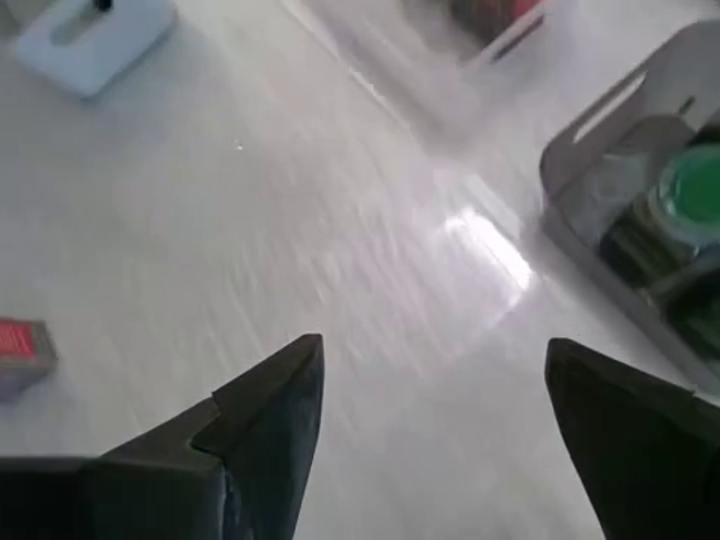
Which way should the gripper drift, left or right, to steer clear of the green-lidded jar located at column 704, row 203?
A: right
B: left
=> B
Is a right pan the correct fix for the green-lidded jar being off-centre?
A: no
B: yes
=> B
